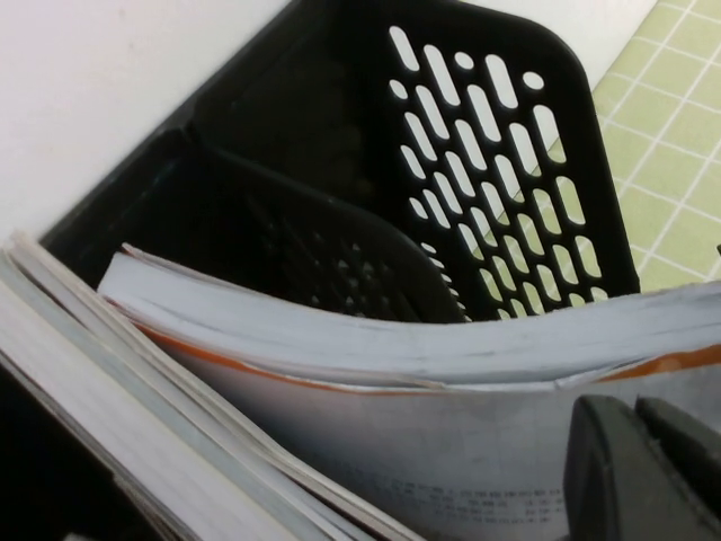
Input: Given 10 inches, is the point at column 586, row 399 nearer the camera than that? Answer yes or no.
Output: Yes.
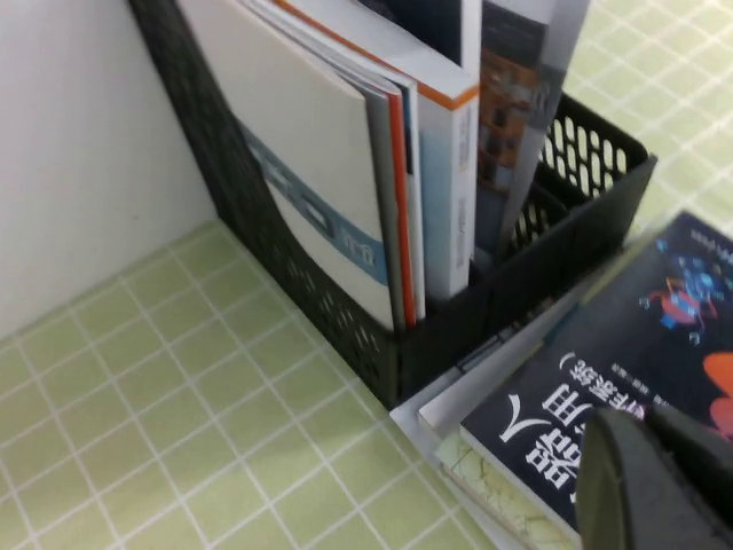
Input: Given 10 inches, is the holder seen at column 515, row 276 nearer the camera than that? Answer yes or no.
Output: No.
